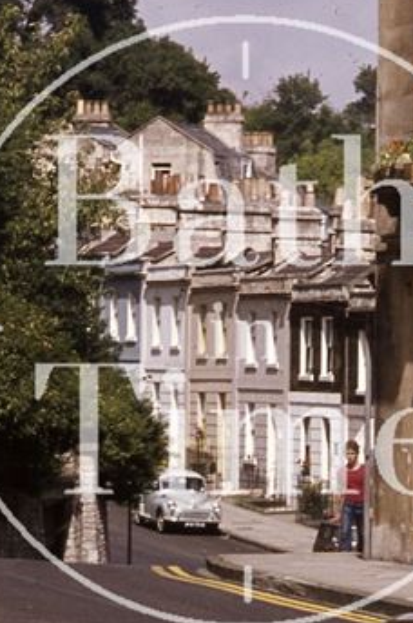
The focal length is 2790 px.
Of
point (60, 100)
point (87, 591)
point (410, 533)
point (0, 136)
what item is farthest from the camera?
point (60, 100)

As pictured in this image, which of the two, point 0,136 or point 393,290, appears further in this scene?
point 0,136

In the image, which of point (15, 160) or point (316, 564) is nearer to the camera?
point (316, 564)

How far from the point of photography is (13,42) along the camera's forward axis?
68.6 m

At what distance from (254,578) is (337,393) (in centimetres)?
3849

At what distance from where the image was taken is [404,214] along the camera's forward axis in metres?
39.6

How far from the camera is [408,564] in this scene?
3954cm

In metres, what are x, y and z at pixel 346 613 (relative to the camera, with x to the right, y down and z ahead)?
(1.56, 3.35, 30.88)

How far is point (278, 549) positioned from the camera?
60.0 m

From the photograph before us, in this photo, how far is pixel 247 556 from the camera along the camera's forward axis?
39793mm

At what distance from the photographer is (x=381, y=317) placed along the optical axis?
41.2 m

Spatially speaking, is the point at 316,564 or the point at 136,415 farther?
the point at 136,415

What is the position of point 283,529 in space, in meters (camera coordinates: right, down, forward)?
(1.89, 5.36, 68.29)

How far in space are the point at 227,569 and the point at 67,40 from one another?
3333 centimetres

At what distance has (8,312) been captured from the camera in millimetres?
54185

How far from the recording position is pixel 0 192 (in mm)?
56944

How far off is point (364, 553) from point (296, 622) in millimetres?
12347

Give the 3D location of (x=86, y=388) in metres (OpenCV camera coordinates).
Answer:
(-2.54, 1.62, 58.71)

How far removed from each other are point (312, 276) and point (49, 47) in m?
10.8

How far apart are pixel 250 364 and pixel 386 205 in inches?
1594

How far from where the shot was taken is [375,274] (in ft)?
138

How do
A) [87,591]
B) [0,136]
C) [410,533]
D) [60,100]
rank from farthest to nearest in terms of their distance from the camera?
1. [60,100]
2. [0,136]
3. [410,533]
4. [87,591]

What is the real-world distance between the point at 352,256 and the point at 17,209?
22.2 metres
